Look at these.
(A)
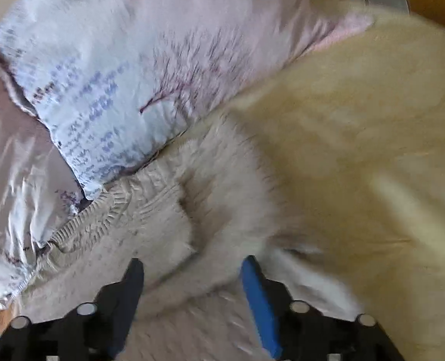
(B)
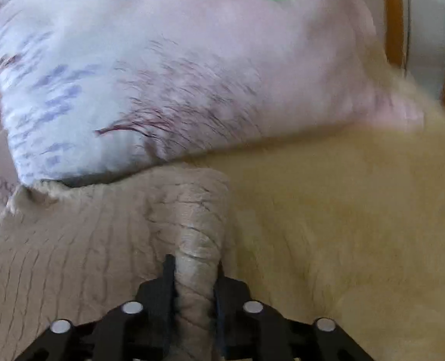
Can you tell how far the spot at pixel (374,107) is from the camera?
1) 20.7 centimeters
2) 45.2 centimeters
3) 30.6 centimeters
1)
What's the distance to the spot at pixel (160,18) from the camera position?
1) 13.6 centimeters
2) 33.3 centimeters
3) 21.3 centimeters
1)
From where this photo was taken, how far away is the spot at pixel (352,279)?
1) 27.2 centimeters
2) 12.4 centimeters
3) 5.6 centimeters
2)
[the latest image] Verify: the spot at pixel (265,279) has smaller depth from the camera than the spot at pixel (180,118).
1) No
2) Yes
2)
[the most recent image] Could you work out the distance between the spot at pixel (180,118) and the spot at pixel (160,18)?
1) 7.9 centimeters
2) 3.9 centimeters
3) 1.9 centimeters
1)
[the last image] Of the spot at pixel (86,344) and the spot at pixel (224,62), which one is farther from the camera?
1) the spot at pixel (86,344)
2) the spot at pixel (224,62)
2)
